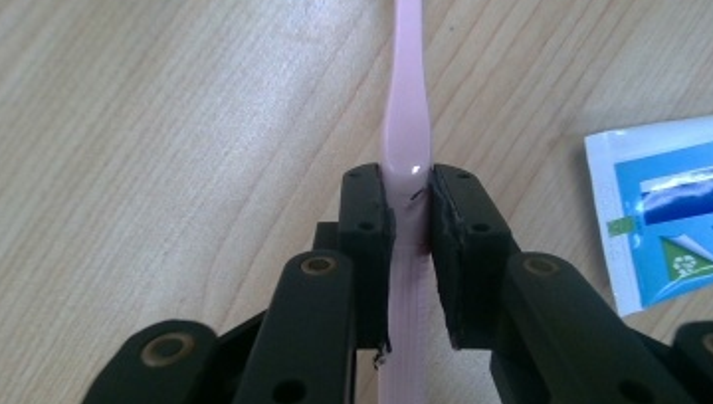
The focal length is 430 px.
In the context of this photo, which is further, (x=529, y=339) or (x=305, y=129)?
(x=305, y=129)

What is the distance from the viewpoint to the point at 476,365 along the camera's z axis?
0.14 metres

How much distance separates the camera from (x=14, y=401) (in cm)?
14.4

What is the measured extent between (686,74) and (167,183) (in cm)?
16.9

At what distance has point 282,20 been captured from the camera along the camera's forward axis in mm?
131

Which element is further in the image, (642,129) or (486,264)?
(642,129)

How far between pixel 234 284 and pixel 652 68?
15.2 cm

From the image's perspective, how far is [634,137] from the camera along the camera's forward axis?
12.5 centimetres

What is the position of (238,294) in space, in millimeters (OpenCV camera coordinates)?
(-38, 30, 141)

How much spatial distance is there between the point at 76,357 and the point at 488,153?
14.9 cm

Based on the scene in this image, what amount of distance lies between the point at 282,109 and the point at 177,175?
0.04 m

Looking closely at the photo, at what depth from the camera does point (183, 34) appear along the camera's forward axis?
0.431 feet

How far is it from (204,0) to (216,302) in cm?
9.3

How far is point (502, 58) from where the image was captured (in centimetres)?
13.3

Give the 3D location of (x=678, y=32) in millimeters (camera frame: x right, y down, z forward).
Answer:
(103, -54, 132)

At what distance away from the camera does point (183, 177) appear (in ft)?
0.45

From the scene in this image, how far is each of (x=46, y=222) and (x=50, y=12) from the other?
6.2 centimetres

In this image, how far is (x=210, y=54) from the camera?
132 millimetres

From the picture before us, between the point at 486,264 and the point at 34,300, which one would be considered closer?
the point at 486,264

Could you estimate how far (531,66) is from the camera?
133mm

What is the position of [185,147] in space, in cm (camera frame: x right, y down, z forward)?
(-5.3, -1.7, 13.5)
